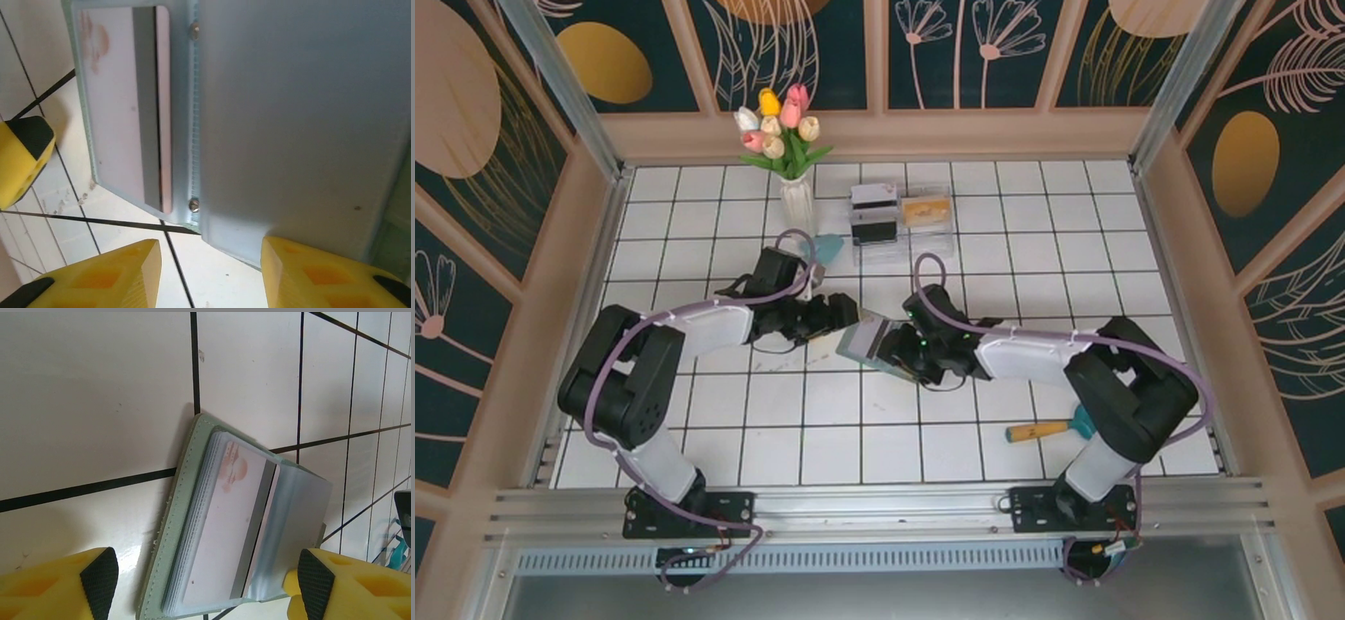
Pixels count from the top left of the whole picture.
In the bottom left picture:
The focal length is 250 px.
Q: Determine the lateral and vertical displacement of the end effector required to align it with the holder at (187, 486) in the gripper's own frame. (in centimeters)
A: 1.0 cm left and 0.9 cm up
Q: Give me the depth of the holder at (187, 486). (in centimeters)
A: 12.4 cm
Q: By how much, and which way, is the whitish card at (225, 524) off to the side of the gripper (centimeters)?
A: 1.0 cm right
Q: Along the direction of approach, how far does the whitish card at (225, 524) lie ahead of the tips (centimeters)?
A: 4.1 cm
